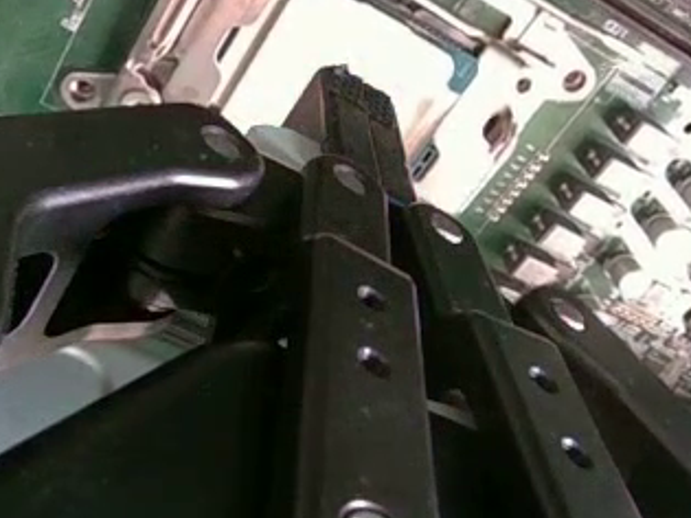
(1) Please determine whether the cpu @ 323,34 is closer to the camera than the surface at 507,174. Answer yes or no.
Solution: yes
(2) Next, the distance between the surface at 621,253 and the cpu @ 323,34. [inches] Round it.
Solution: 4
(3) Estimate how far from the lens the surface at 336,262 is. [inches] Round it.
Solution: 4
(4) Measure the surface at 5,49 to the surface at 336,262, straight line. [inches] Round it.
Solution: 5
(5) Judge whether the surface at 5,49 lies more than 14 inches away from the camera. Answer yes or no.
Solution: no
(6) Please tell me whether the surface at 191,306 or the surface at 49,244 is farther from the camera.
Solution: surface at 191,306
(7) Which object has the greater depth, the surface at 621,253 or the surface at 235,444?
Solution: surface at 621,253
